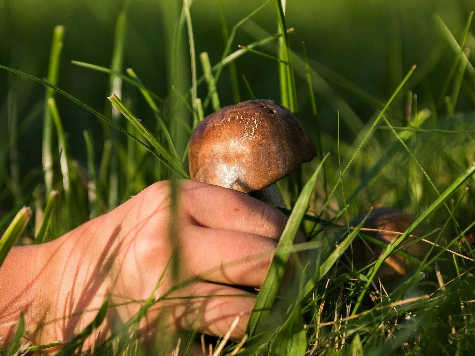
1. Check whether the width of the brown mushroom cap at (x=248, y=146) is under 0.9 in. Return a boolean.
false
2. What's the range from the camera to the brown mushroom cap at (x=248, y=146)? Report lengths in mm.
334 mm
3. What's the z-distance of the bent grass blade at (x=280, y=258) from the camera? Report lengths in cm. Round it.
30 cm
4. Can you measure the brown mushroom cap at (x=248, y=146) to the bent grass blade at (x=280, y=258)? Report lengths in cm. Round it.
6 cm
